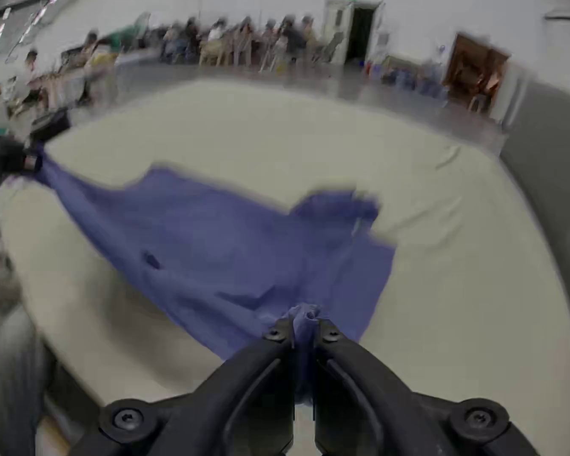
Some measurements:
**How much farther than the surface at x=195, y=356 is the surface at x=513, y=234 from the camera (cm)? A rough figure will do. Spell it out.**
Twenty-one centimetres

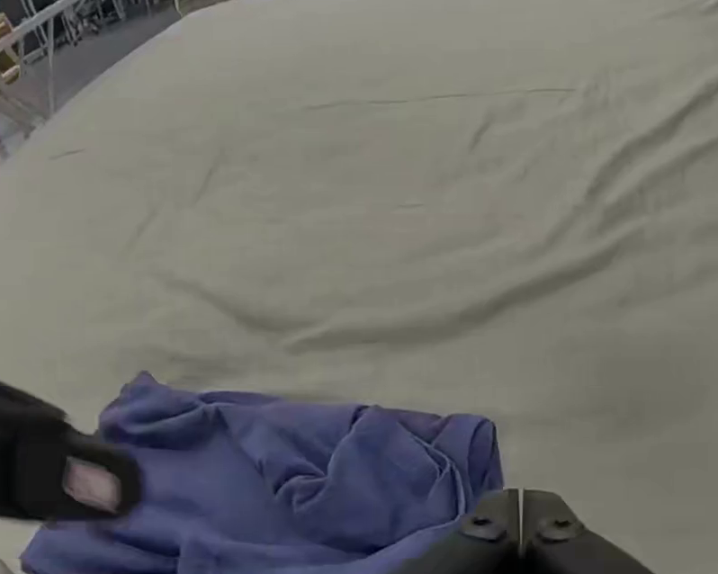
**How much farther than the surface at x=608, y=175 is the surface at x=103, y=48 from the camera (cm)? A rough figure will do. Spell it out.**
Four hundred fifty-eight centimetres

